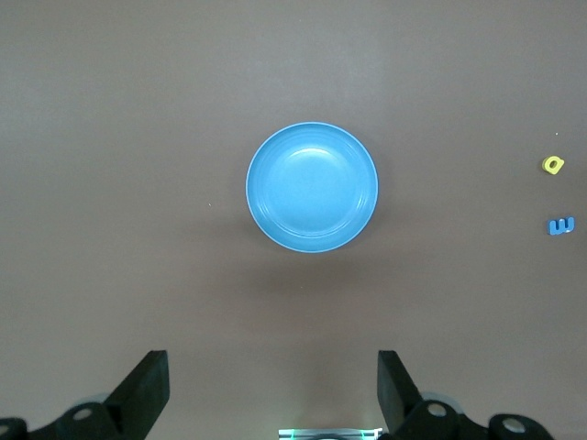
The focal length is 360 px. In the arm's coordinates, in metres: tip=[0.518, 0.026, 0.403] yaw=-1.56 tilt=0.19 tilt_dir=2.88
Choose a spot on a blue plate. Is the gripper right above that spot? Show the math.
Blue plate: pixel (312, 188)
Spot straight below the gripper: (302, 195)
Offset right in the image ≈ 0.015 m
Offset up in the image ≈ 0.011 m
Image right, in the arm's axes = (cos(yaw), sin(yaw)) = (cos(-1.56), sin(-1.56)) = (0.011, -1.000)
Image up, in the arm's axes = (-sin(yaw), cos(yaw)) = (1.000, 0.011)
Move = offset right × image right + offset up × image up = 0.015 × (0.011, -1.000) + 0.011 × (1.000, 0.011) = (0.011, -0.015) m
New position = tip + move = (0.518, 0.026) + (0.011, -0.015) = (0.529, 0.011) m
Distance to move = √(0.011² + (-0.015)²) = 0.019 m
Lined up (within 0.02 m)? 0.019 < 0.02, so yes
